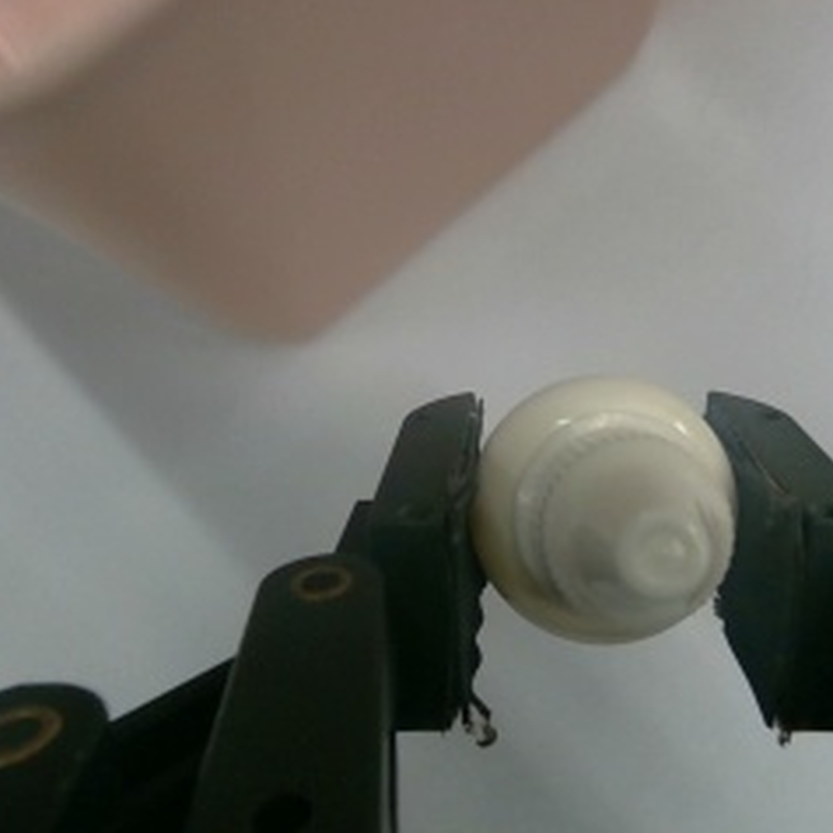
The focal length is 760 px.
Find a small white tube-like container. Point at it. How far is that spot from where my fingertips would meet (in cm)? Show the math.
Where the fingertips would meet: at (587, 456), depth: about 11.2 cm
Small white tube-like container: at (603, 509), depth: about 7.9 cm
Ahead = object depth - fingertip depth = 7.9 - 11.2 = -3.3 cm
Right of the fingertips: about -0.1 cm
Down from the fingertips: about 0.4 cm
Distance = sqrt(ahead^2 + right^2 + down^2) = sqrt((-3.3)^2 + (-0.1)^2 + 0.4^2) = 3.3 cm
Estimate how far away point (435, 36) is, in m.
0.127
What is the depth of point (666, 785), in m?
0.186
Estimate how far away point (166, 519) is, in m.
0.194
